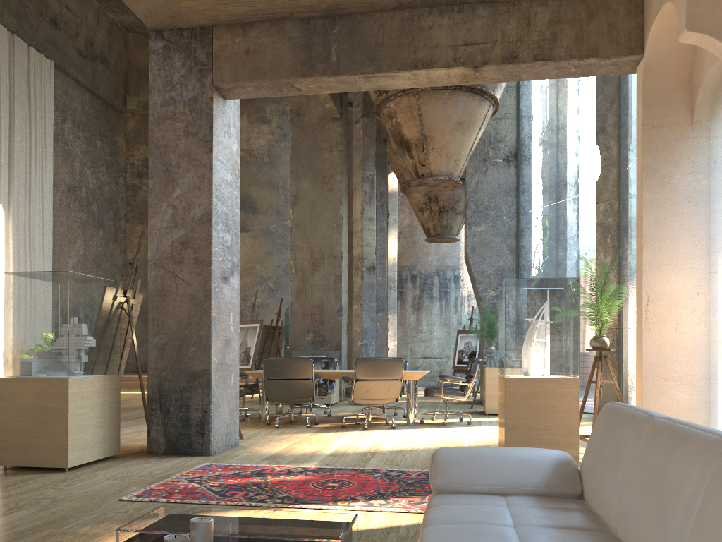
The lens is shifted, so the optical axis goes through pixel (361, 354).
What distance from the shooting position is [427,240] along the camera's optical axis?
14.7 m

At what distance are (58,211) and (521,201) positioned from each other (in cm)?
1683

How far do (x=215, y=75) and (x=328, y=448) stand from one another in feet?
11.7

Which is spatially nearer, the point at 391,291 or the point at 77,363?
the point at 391,291

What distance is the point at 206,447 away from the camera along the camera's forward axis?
554 centimetres

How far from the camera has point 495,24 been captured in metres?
5.16

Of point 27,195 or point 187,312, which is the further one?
point 27,195

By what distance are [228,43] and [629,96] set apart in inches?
747

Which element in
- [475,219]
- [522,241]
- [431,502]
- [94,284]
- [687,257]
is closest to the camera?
[431,502]

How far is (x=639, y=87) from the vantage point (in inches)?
201

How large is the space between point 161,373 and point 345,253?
771 centimetres

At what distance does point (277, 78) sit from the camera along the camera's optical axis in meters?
5.45

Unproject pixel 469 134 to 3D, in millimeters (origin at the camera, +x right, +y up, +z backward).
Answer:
(1665, 3387, -9530)

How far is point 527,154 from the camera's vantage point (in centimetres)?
2486

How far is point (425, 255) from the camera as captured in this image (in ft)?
61.1

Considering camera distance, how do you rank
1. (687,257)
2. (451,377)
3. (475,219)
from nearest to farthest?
(687,257) → (451,377) → (475,219)

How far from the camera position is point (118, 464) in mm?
5119

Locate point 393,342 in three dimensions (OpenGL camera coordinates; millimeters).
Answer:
(858, 320, -16208)

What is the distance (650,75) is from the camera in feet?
16.5

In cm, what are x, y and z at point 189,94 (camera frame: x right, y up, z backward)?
(-155, 234, -558)

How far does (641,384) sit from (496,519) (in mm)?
3588

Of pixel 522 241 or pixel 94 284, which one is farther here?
pixel 94 284

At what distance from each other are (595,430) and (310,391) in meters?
5.54
